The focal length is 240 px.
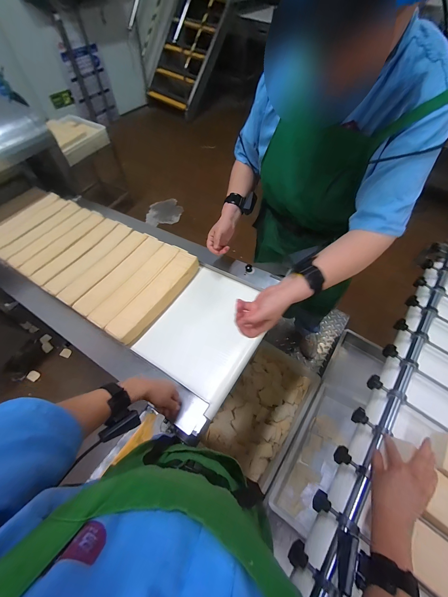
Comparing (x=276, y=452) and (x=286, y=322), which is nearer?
(x=276, y=452)

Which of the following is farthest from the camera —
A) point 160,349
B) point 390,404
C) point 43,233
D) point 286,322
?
point 286,322

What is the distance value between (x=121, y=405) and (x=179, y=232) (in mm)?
2243

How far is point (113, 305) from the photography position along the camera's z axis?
75.0 cm

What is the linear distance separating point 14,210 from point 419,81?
150.2 centimetres

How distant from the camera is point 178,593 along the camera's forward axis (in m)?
0.17

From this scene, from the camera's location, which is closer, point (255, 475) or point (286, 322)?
point (255, 475)

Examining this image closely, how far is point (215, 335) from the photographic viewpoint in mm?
857

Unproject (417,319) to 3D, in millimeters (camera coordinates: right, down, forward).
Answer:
(561, 60, 702)

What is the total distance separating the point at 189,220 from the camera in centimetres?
247.6

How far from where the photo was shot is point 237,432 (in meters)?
1.25

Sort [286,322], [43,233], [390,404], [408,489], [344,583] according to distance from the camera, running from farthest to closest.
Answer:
1. [286,322]
2. [43,233]
3. [390,404]
4. [408,489]
5. [344,583]

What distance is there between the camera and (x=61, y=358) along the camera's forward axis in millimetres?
1703

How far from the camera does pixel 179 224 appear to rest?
2.46 m

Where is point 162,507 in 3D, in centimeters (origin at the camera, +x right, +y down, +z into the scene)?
(-5.5, 18.7, 21.7)

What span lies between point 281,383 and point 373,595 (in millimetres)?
1088

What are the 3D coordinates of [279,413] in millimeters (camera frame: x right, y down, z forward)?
(299, 621, 1306)

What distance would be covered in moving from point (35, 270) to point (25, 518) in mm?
917

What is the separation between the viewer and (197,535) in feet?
0.68

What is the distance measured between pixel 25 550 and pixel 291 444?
1.30m

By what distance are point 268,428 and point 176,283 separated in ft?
3.13

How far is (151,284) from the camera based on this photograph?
0.79 metres
